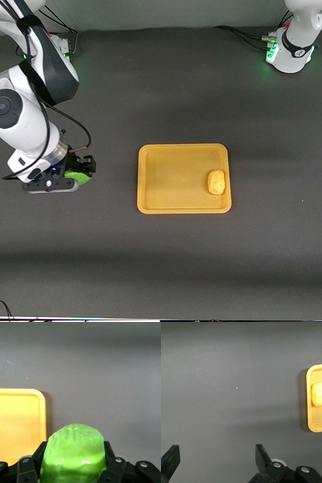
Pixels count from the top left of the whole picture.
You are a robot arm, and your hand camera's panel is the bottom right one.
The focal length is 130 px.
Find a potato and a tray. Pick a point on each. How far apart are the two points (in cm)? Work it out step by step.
Potato: pixel (320, 394), depth ≈ 46.6 cm
Tray: pixel (309, 405), depth ≈ 50.3 cm
Gap across the image ≈ 4.5 cm
Depth gap = 50.3 - 46.6 = 3.7 cm
Total distance = √(gap across the image² + depth gap²) = √(4.5² + 3.7²) = 5.8 cm
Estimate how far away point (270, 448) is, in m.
0.564
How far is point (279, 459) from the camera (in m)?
0.570
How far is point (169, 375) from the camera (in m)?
0.530
